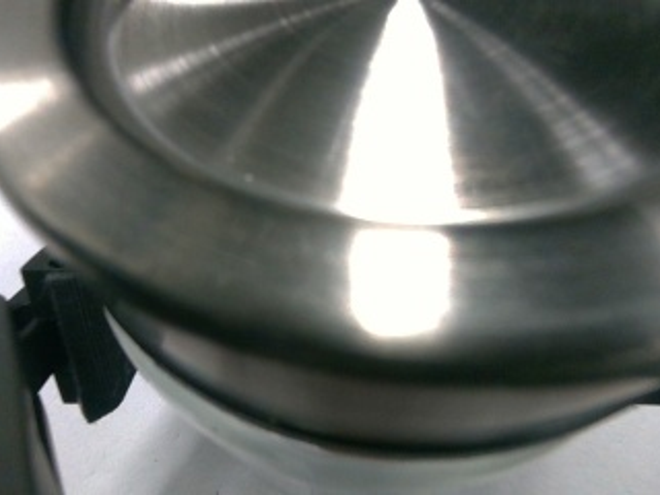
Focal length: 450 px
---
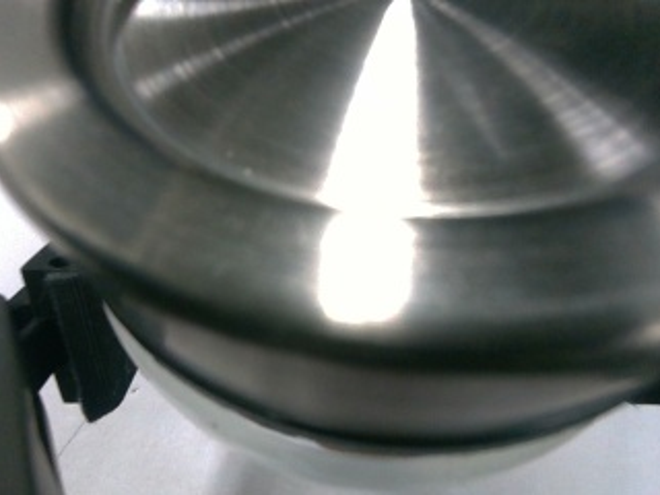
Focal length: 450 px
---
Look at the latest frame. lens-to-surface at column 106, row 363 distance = 3.2 in
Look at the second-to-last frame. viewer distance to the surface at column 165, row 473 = 4.5 in
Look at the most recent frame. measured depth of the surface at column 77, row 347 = 3.1 in
